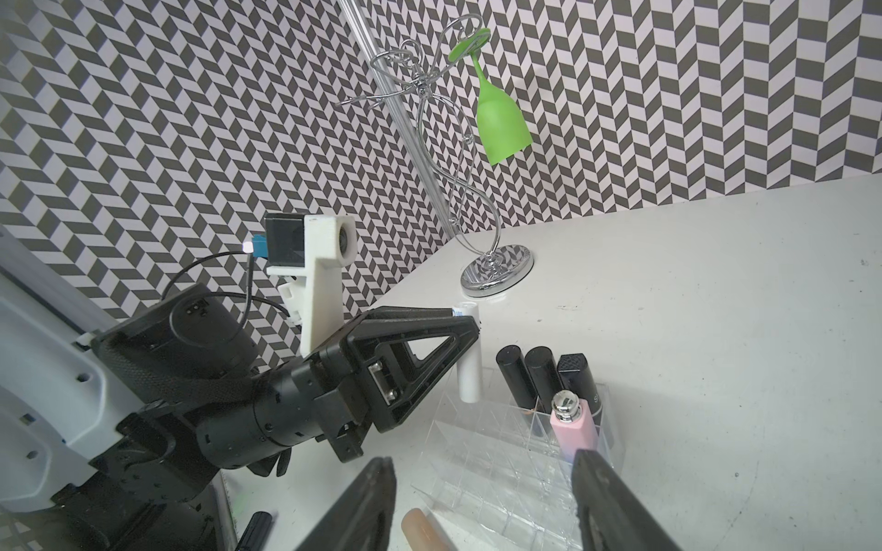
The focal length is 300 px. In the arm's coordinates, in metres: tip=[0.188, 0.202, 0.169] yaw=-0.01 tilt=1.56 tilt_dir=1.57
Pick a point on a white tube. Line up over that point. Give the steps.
White tube: pixel (470, 366)
Spot straight below the gripper: below the image
Error right in the image ≈ -0.019 m
Error up in the image ≈ 0.106 m
Image right, in the arm's axes = (cos(yaw), sin(yaw)) = (cos(-0.01), sin(-0.01)) = (1.000, -0.010)
Image up, in the arm's axes = (-sin(yaw), cos(yaw)) = (0.010, 1.000)
Move = error right · image right + error up · image up = -0.019 · (1.000, -0.010) + 0.106 · (0.010, 1.000) = (-0.018, 0.106) m
Target = tip + move = (0.188, 0.202) + (-0.018, 0.106) = (0.170, 0.308) m
Length of the move = √((-0.018)² + 0.106²) = 0.108 m
Already lined up (within 0.02 m)? 0.108 ≥ 0.02, so no
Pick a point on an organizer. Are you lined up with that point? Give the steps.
Organizer: pixel (494, 479)
Spot straight below the gripper: below the image
Error right in the image ≈ -0.044 m
Error up in the image ≈ 0.105 m
Image right, in the arm's axes = (cos(yaw), sin(yaw)) = (cos(-0.01), sin(-0.01)) = (1.000, -0.010)
Image up, in the arm's axes = (-sin(yaw), cos(yaw)) = (0.010, 1.000)
Move = error right · image right + error up · image up = -0.044 · (1.000, -0.010) + 0.105 · (0.010, 1.000) = (-0.043, 0.105) m
Target = tip + move = (0.188, 0.202) + (-0.043, 0.105) = (0.145, 0.307) m
Length of the move = √((-0.043)² + 0.105²) = 0.113 m
Lined up (within 0.02 m)? 0.113 ≥ 0.02, so no
